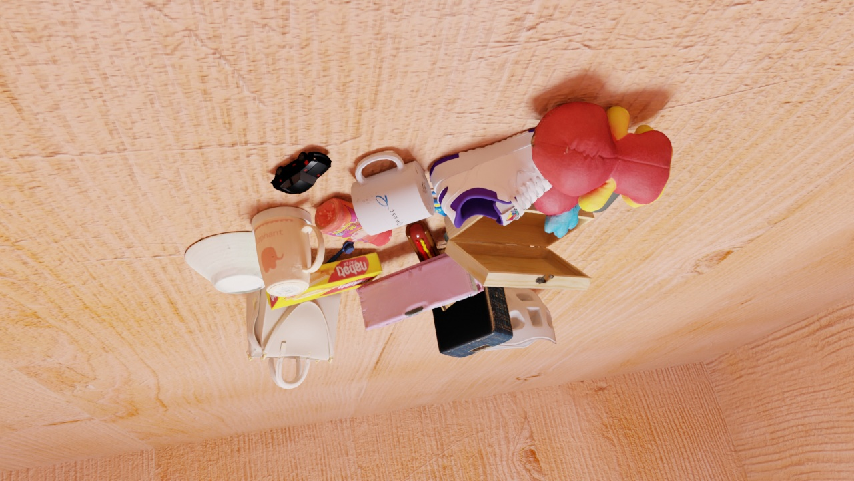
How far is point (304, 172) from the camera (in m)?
0.81
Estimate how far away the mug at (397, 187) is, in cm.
87.9
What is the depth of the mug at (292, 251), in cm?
93.0
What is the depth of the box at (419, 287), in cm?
111.7
